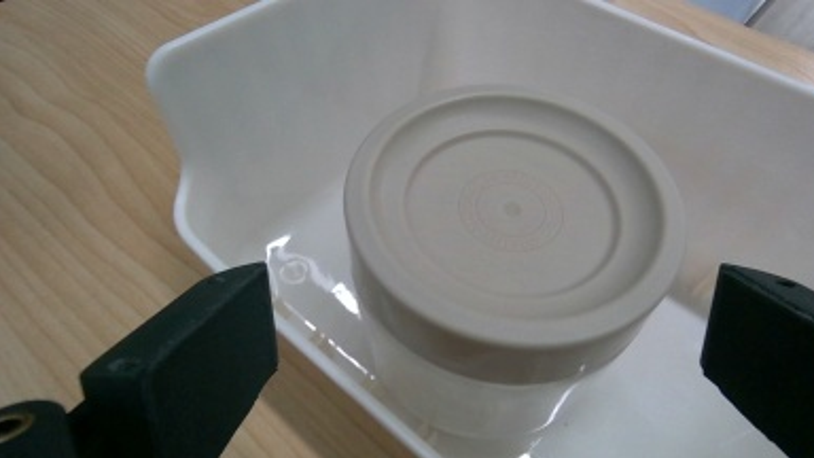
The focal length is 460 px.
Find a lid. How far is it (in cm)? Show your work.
Location: (514, 206)
Edge pixels: (348, 221), (681, 221)
Apparent size = 681 - 348 = 333 px
Physical size ≈ 7.3 cm
Distance = focal length · physical size / apparent size = 460 · 7.3 / 333 = 10.1 cm
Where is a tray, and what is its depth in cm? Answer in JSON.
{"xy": [276, 83], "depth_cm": 16.3}
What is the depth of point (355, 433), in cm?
16.0
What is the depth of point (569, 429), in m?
0.162
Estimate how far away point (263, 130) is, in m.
0.169
